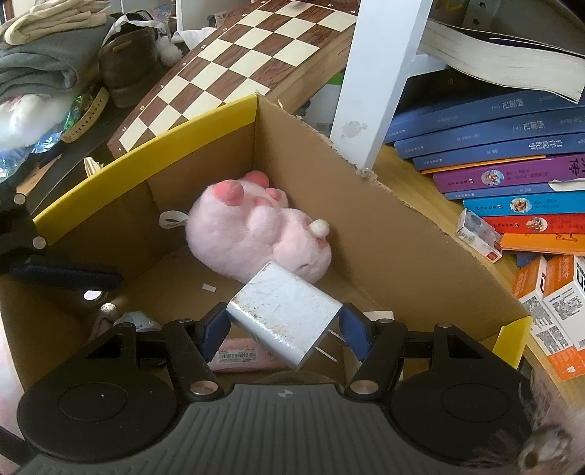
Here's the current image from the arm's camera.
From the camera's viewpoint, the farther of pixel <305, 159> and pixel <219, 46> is pixel <219, 46>.
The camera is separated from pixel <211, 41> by 24 centimeters.
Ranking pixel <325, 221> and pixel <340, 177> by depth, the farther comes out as pixel <325, 221>.
